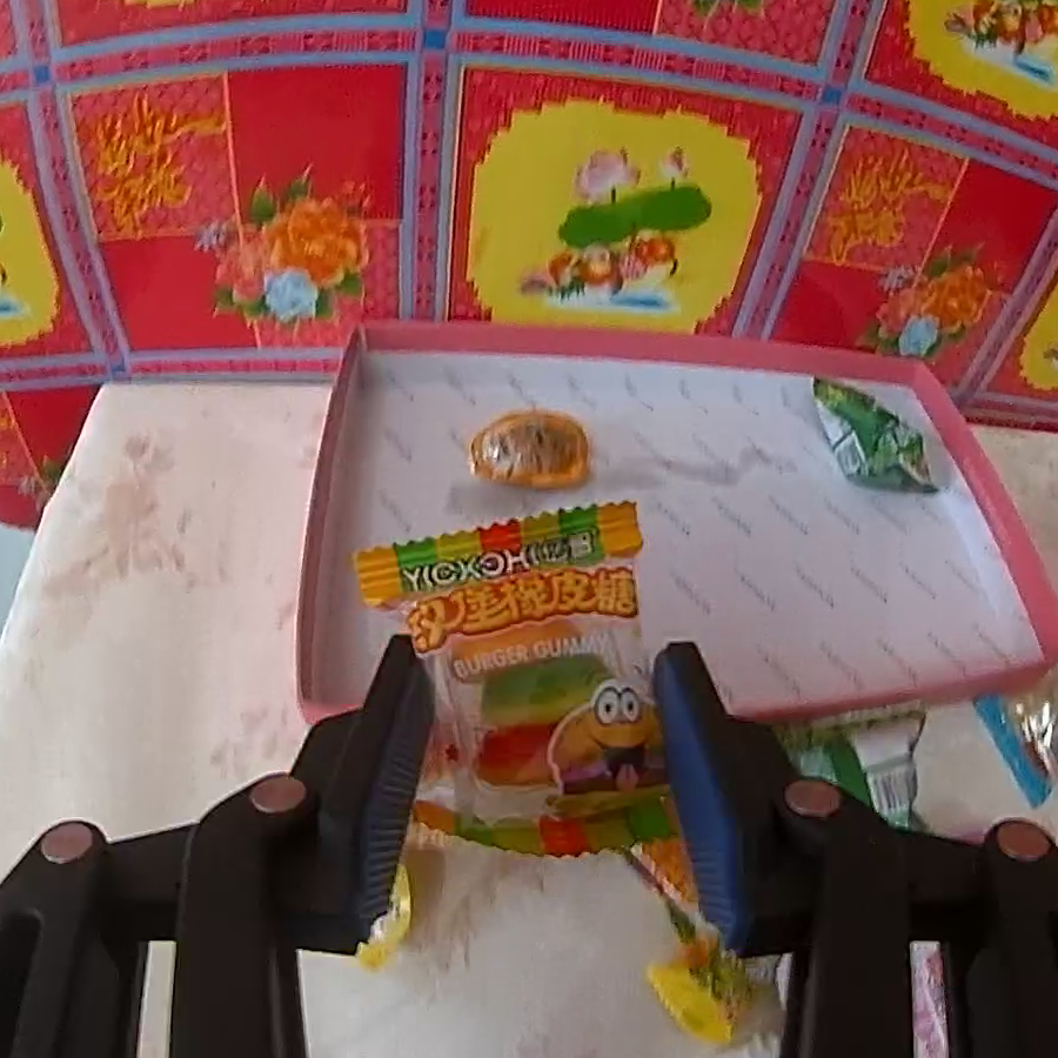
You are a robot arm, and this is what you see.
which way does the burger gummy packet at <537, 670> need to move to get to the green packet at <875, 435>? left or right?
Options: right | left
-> right
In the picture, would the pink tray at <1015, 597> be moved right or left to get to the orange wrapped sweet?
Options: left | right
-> left
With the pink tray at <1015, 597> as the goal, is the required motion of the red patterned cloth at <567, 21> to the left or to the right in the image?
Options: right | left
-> right
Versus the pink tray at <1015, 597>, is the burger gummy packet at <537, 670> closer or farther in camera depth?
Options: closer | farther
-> closer
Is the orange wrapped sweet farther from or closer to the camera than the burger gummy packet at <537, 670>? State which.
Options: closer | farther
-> farther
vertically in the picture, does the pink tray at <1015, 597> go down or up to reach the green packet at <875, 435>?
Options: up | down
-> up
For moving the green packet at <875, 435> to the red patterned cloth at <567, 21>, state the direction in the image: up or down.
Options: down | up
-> up
